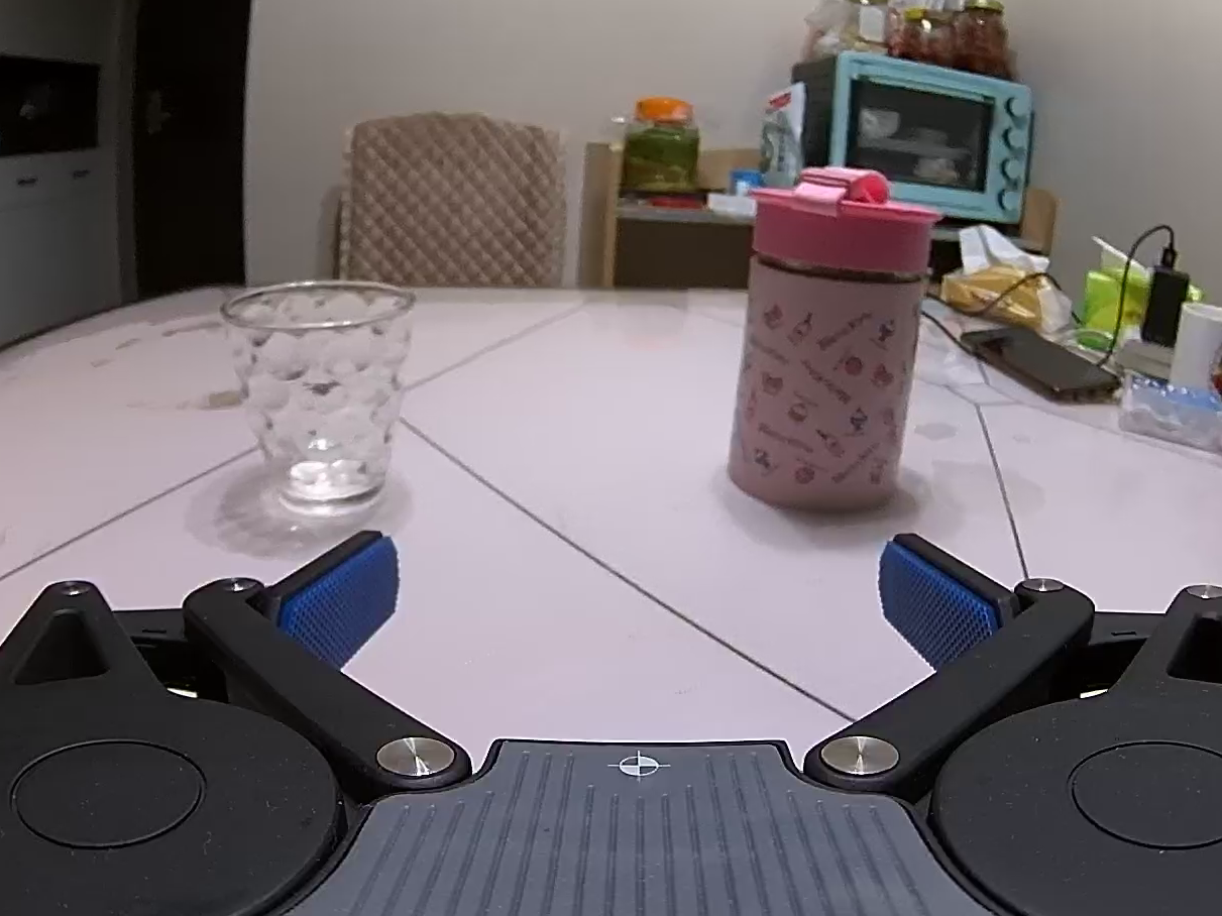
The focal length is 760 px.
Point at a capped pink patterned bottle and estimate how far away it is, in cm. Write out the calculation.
Location: (828, 343)
Endpoints: (813, 511), (850, 169)
Apparent size = √((850 − 813)² + (511 − 169)²) = 344 px
Physical size ≈ 15.0 cm
Distance = focal length × physical size / apparent size = 760 × 15.0 / 344 = 33.1 cm
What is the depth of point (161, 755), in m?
0.05
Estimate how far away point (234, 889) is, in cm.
4.0
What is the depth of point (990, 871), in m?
0.04
